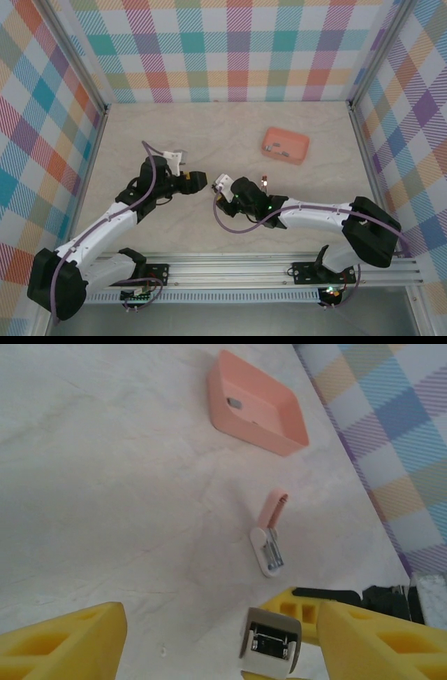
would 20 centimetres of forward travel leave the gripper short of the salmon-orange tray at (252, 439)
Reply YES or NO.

YES

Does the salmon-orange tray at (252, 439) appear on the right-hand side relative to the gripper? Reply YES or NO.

YES

